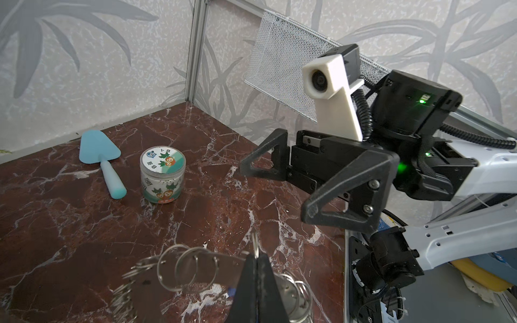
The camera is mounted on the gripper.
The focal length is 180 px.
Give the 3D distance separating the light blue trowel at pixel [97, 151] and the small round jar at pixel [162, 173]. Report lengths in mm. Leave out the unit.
200
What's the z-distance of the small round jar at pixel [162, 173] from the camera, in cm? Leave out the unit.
34.7
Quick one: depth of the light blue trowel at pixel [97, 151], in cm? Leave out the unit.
41.5
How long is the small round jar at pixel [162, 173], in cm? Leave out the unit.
11.6
